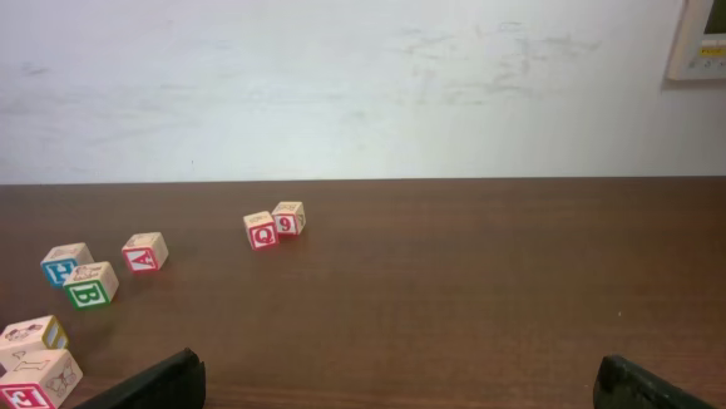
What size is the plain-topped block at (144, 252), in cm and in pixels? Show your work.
Real span ≈ 4.0 cm
Opposite edges: (143, 233), (146, 270)
Apparent span = √((146 - 143)² + (270 - 233)²) = 37 px
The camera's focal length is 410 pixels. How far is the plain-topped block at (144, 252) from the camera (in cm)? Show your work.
Depth = focal length × real span / apparent span = 410 × 4.0 / 37 = 44.3 cm
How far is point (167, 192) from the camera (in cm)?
61.0
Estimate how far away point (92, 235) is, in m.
0.502
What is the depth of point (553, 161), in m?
0.610
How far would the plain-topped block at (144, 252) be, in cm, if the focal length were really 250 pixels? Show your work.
Depth = focal length × real span / apparent span = 250 × 4.0 / 37 = 27.0 cm
